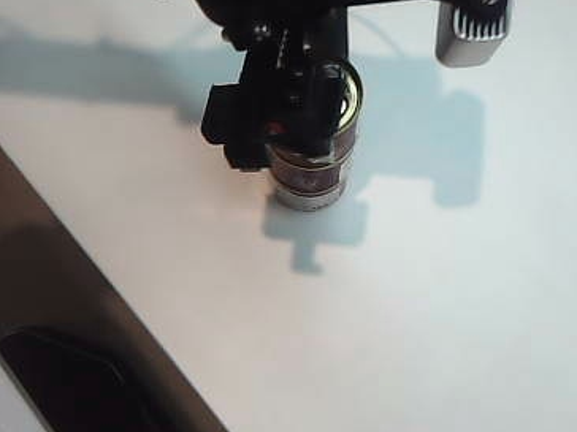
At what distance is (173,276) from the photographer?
1.492 ft

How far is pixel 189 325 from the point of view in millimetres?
445

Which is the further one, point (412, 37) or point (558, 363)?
point (412, 37)

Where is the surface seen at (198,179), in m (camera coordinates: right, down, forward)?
(-0.059, -0.024, 0.474)

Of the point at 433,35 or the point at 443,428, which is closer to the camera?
the point at 443,428

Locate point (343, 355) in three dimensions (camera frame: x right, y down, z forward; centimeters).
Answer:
(3.3, 8.5, 43.9)

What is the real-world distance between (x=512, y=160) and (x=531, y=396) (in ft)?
0.503

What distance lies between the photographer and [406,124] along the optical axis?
1.599 feet

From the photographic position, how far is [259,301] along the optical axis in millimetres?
450

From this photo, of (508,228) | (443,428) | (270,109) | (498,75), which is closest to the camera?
(270,109)

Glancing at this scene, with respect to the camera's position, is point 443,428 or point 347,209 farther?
point 347,209

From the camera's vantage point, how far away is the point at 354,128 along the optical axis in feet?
1.259

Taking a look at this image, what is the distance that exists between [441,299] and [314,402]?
101mm

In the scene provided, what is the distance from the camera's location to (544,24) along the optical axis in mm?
511

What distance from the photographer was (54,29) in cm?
50.9

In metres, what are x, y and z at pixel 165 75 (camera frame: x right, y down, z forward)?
(-0.084, -0.097, 0.498)

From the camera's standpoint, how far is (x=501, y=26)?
0.276 meters

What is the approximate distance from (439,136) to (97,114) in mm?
231

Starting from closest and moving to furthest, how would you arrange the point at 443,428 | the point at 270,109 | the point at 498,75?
the point at 270,109, the point at 443,428, the point at 498,75

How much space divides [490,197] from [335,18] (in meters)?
0.180

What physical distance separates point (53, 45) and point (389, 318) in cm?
29.6

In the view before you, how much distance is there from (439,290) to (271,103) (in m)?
0.212

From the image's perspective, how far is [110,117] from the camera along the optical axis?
488 mm
